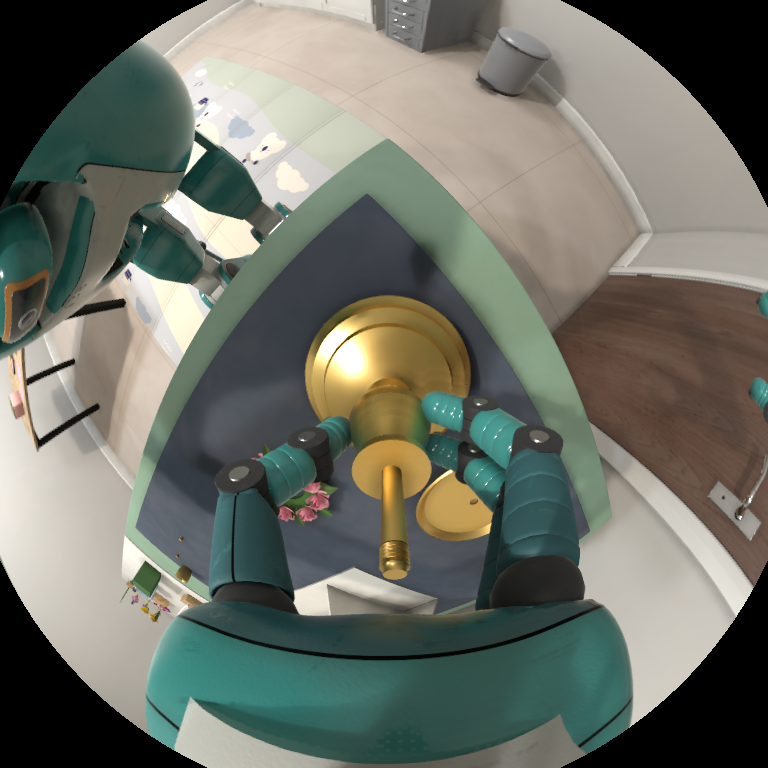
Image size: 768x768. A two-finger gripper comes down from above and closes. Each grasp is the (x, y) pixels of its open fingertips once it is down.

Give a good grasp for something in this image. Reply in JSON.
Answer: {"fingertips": [[347, 495], [438, 492]]}

